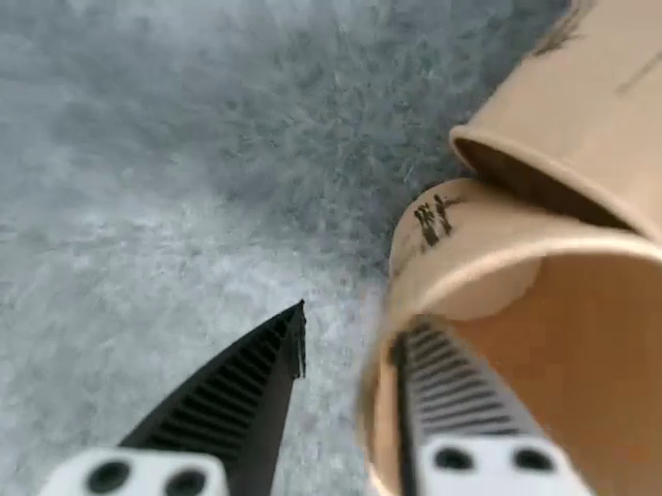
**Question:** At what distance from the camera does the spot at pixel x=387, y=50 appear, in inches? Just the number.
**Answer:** 5.6

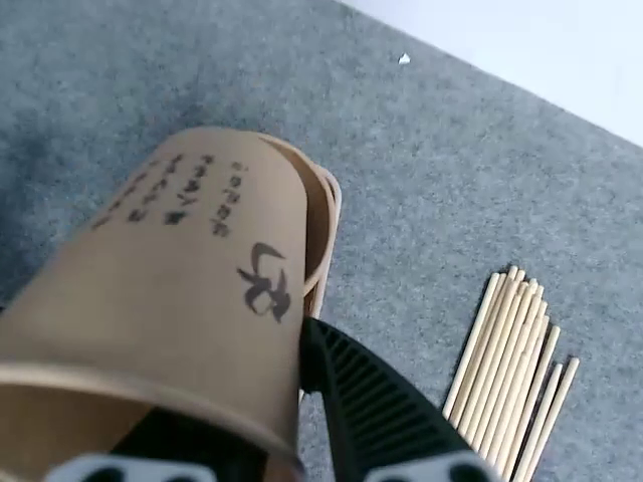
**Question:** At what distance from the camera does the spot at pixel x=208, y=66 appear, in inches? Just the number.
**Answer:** 16.5

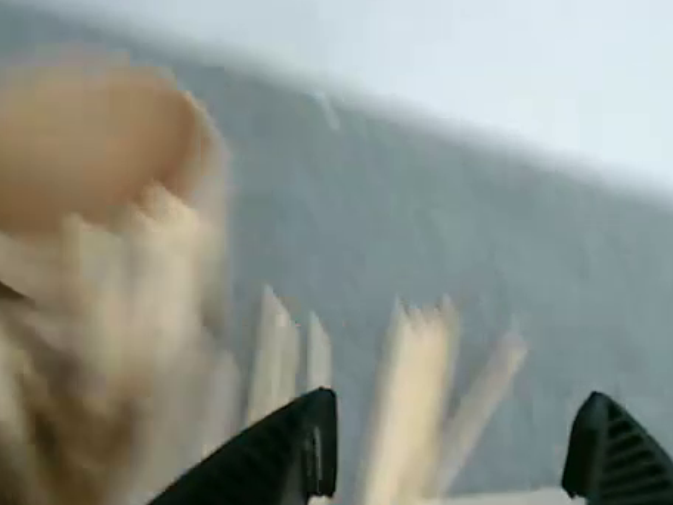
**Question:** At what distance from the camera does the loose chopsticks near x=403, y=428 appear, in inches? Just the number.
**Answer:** 13.2

